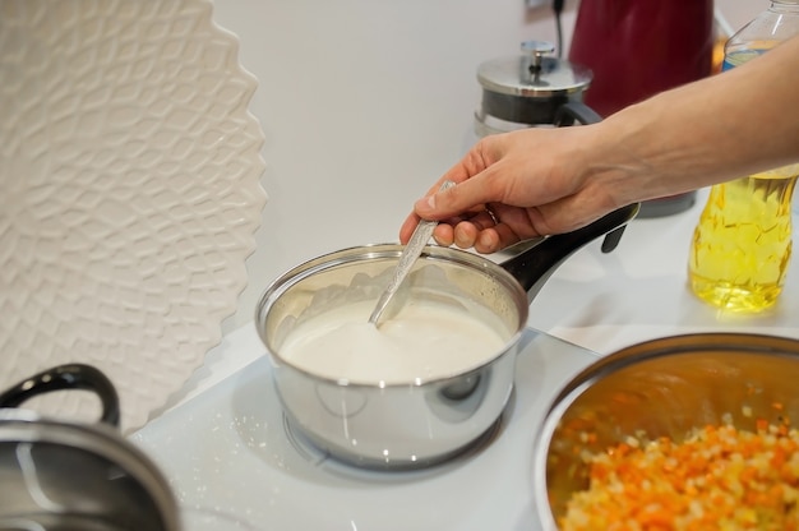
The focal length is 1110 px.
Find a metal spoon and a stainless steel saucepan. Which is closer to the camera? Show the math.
Metal spoon: at (406, 261), depth ≈ 71.1 cm
Stainless steel saucepan: at (412, 403), depth ≈ 59.9 cm
Depths: 59.9 < 71.1
Closer: stainless steel saucepan
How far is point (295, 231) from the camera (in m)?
0.80
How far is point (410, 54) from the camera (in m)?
0.84
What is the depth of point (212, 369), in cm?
73.7
